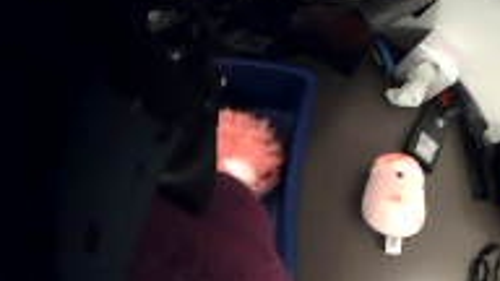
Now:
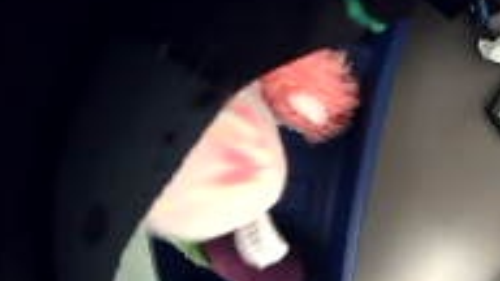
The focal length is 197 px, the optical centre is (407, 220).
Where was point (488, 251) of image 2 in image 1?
[440, 278]
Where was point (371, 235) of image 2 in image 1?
out of view
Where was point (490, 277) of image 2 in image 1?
out of view
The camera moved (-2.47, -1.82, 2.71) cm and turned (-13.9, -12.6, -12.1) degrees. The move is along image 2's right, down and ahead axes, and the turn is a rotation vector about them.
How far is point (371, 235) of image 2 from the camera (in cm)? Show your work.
Same point in image 1: out of view, so can't triangulate
Depth ≈ 29.0 cm
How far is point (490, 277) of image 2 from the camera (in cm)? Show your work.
Same point in image 1: out of view, so can't triangulate
Depth ≈ 44.4 cm
